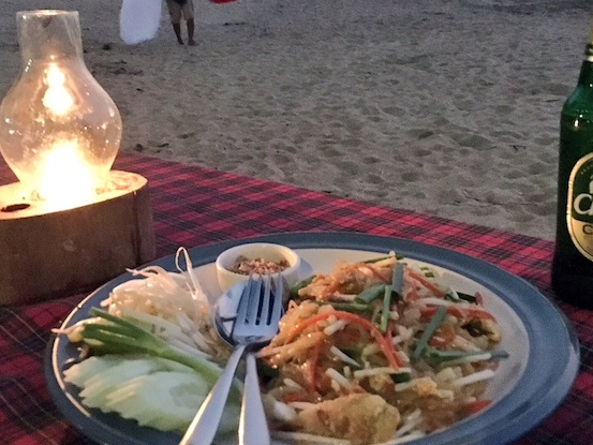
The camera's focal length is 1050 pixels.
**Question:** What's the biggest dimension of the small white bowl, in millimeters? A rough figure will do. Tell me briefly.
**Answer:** Roughly 54 mm at its longest.

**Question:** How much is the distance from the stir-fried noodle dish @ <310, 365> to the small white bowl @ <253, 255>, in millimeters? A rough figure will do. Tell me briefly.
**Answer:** Around 166 mm.

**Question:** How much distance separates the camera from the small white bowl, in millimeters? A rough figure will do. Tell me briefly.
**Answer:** About 685 mm.

